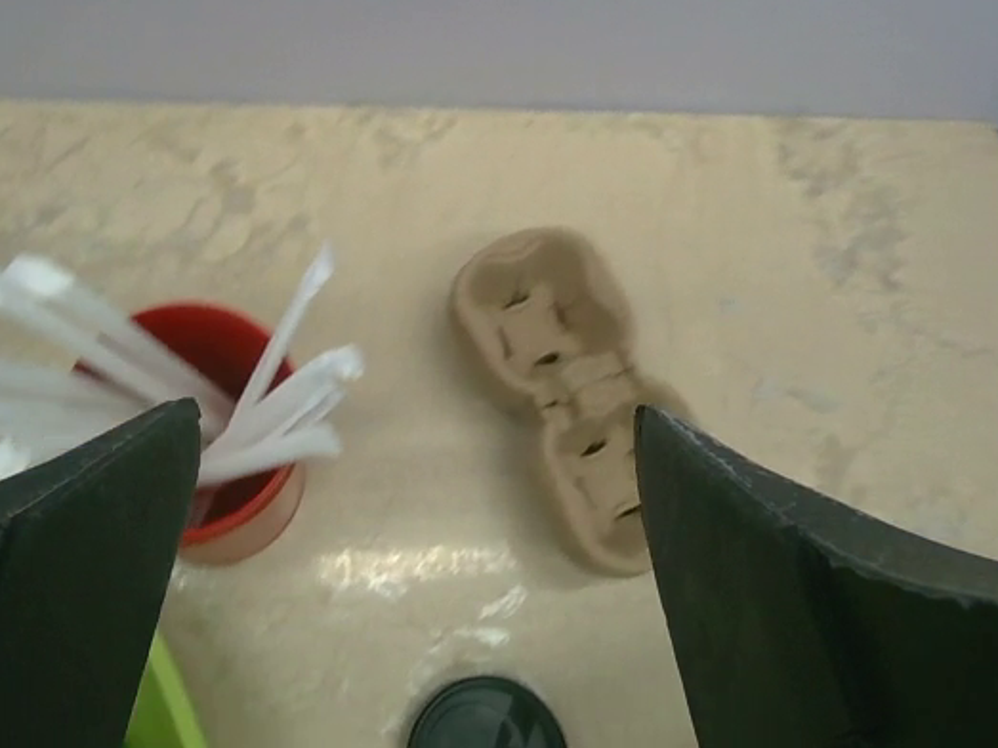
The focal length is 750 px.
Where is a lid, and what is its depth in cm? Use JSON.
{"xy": [478, 714], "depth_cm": 42.1}
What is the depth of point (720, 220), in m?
0.60
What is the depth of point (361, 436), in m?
0.48
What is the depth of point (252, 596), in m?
0.44
